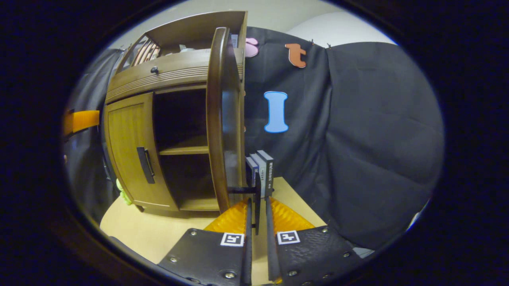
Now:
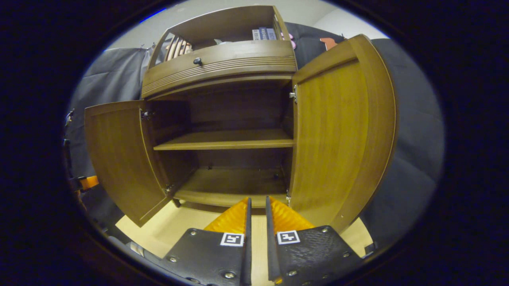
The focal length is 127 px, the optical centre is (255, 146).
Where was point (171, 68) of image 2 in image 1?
[132, 75]
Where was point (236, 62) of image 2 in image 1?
[188, 71]
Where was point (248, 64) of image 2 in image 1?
[198, 73]
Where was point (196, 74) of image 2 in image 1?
[152, 83]
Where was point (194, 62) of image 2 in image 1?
[151, 70]
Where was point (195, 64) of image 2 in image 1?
[152, 72]
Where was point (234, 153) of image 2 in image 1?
[188, 159]
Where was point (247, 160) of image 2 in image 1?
[201, 165]
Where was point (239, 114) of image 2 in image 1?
[192, 120]
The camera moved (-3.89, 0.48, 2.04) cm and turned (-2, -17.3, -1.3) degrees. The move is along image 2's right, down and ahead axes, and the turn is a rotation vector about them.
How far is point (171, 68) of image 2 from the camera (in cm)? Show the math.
In image 1: (132, 75)
Lens distortion: too large to triangulate
Depth by eye ≈ 22.7 cm
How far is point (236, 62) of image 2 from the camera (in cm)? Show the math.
In image 1: (188, 71)
Lens distortion: too large to triangulate
Depth by eye ≈ 23.0 cm
